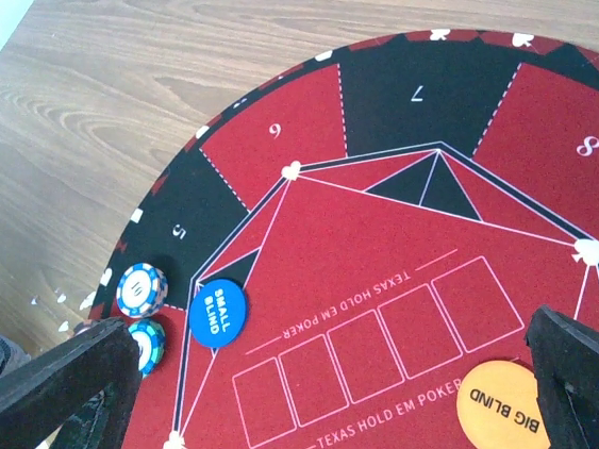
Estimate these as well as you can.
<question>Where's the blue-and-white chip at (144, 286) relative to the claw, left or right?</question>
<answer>left</answer>
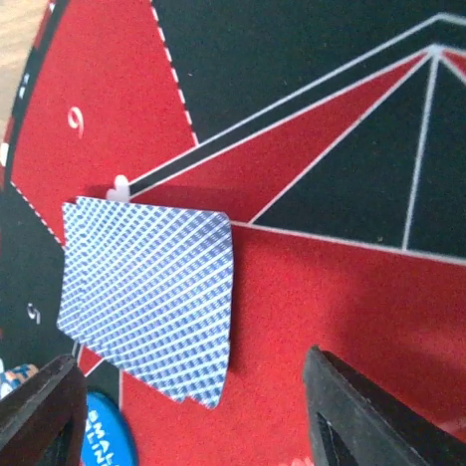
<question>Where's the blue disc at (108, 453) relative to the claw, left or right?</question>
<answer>left</answer>
